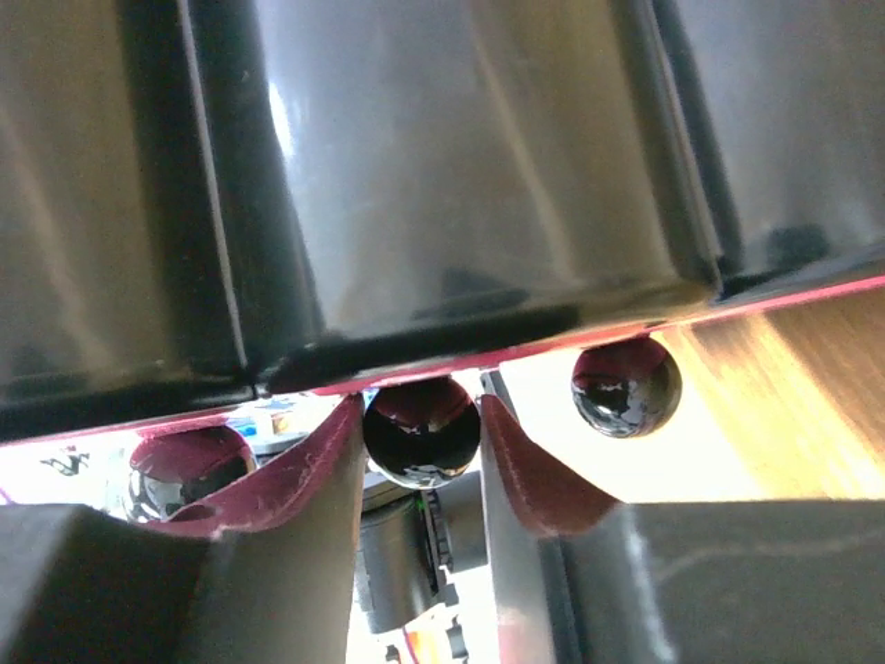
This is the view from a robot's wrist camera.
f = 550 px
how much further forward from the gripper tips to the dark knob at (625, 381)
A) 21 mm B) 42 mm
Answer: A
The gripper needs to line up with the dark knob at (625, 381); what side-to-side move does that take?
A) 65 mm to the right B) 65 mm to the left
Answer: A
